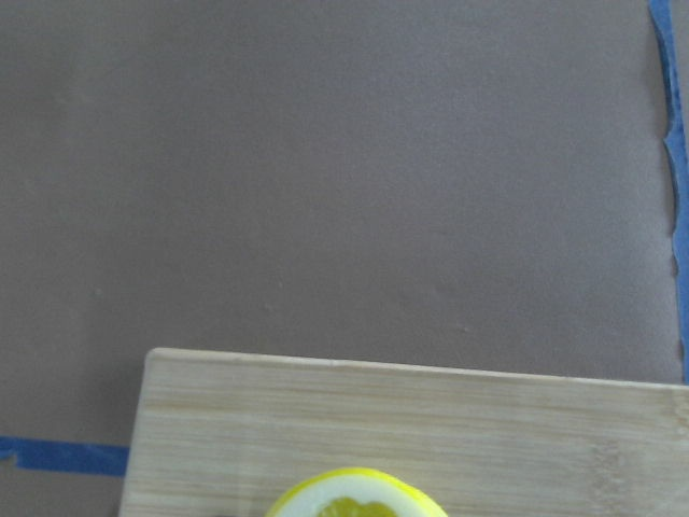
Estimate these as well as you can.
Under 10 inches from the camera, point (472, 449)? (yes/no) Yes
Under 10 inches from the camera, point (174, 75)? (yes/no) Yes
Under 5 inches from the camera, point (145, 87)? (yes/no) No
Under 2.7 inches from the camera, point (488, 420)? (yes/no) No
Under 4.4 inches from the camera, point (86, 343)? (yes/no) No
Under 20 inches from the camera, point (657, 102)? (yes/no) Yes
